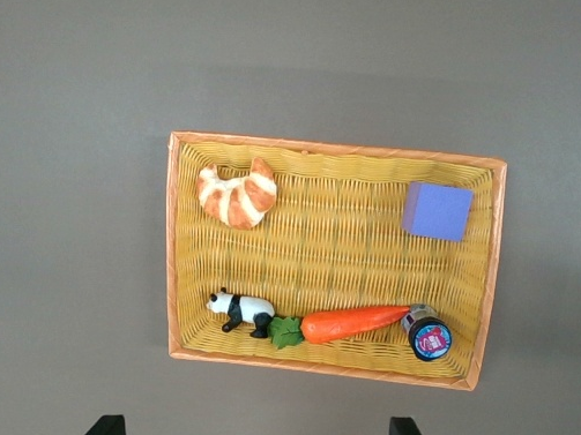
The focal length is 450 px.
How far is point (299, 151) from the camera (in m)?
0.531
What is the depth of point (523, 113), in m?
0.553
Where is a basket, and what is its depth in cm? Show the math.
Location: (329, 249)
Opposite edges: (166, 245), (495, 275)
Size in pixels = √((495 - 166)² + (275 - 245)²) = 330 px
Physical size ≈ 39.8 cm
Depth = focal length × physical size / size in pixels = 450 × 39.8 / 330 = 54.3 cm
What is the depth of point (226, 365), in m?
0.641
